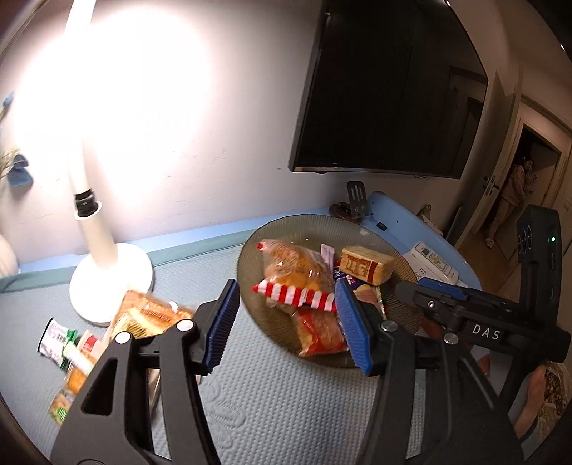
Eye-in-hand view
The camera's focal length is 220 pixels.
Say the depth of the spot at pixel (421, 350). 6.2 cm.
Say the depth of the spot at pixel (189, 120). 29.5 cm.
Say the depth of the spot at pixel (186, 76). 24.8 cm.
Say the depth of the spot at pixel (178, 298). 28.1 cm.
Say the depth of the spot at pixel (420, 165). 50.6 cm.
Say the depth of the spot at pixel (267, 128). 37.4 cm.
